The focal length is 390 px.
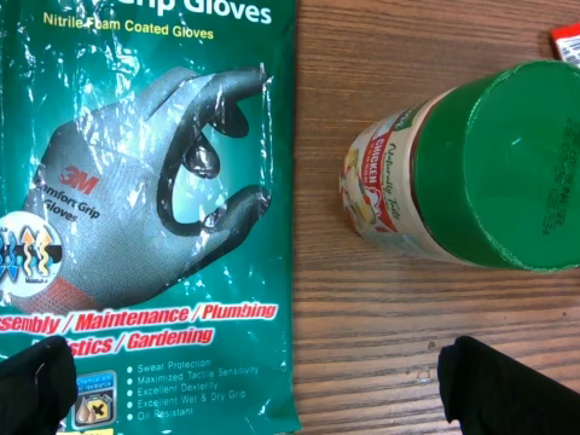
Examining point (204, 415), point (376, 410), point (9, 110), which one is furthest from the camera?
point (376, 410)

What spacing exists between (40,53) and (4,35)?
1.4cm

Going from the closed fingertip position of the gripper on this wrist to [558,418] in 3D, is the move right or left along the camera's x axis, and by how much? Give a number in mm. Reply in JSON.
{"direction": "right", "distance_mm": 51}

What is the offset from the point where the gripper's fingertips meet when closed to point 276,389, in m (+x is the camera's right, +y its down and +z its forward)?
(0.001, 0.042, 0.078)

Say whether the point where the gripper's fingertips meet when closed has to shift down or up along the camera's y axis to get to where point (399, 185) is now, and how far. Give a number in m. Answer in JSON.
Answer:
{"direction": "up", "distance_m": 0.045}

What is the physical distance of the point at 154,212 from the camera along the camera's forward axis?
6.10 inches

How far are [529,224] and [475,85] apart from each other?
4.6 centimetres

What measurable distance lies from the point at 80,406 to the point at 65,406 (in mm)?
66

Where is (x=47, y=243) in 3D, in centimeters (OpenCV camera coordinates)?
(-9.2, 1.0, 14.2)

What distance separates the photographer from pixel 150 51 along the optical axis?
152mm

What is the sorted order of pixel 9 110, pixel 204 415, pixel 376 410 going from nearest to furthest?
pixel 9 110 → pixel 204 415 → pixel 376 410

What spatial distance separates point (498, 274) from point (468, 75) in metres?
0.111

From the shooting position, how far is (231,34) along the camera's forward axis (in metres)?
0.162

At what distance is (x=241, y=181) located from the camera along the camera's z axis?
0.166 m

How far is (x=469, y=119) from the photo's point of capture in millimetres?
118

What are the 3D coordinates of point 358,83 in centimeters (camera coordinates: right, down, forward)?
(3.4, -6.7, 19.9)

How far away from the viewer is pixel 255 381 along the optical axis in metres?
0.168

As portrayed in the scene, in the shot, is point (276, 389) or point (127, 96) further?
point (276, 389)

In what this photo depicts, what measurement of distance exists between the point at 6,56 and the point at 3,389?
12.8cm

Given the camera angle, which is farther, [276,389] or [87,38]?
[276,389]

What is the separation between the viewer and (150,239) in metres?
0.154

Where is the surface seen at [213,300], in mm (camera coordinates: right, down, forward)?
(-32, 35, 162)

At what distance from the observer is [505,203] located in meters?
0.122

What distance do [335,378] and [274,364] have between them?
0.041 metres

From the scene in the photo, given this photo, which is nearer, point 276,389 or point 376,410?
point 276,389

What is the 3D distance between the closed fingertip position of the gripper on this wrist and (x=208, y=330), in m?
0.073

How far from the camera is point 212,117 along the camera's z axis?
0.161 metres
